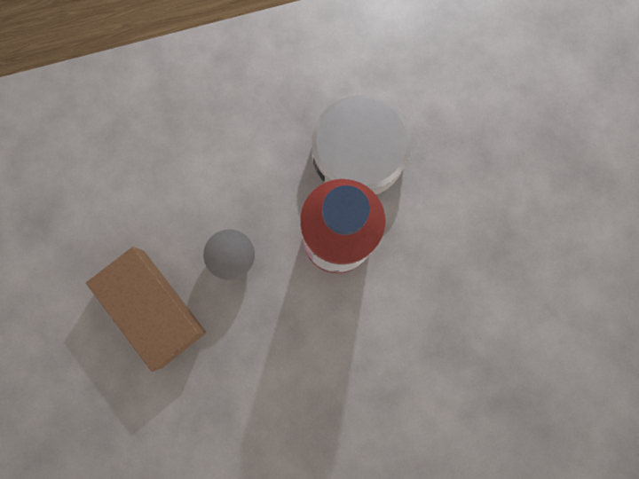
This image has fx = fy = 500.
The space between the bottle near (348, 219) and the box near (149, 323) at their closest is 109 mm.
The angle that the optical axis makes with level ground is 81°.
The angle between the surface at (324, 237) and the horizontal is 56°.
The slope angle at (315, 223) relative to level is 56°.
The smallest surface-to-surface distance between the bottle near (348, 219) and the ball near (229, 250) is 42 mm.
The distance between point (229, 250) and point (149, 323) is 88 mm.
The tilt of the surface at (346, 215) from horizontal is 0°.
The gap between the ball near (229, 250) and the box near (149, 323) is 36 mm.
